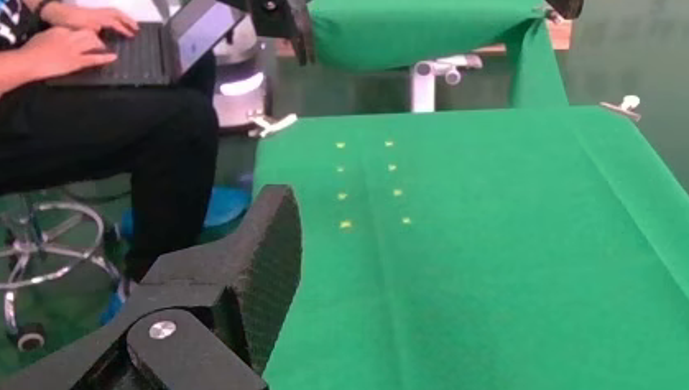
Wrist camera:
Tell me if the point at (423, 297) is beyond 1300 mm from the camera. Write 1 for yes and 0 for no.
0

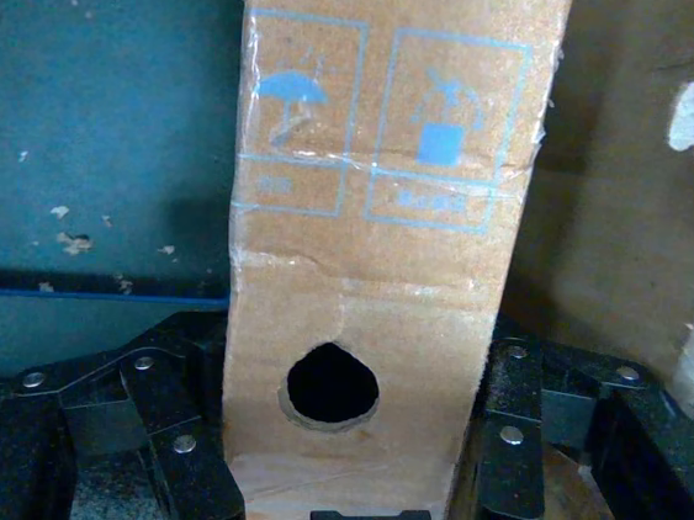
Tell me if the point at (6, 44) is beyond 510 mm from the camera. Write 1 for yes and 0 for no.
0

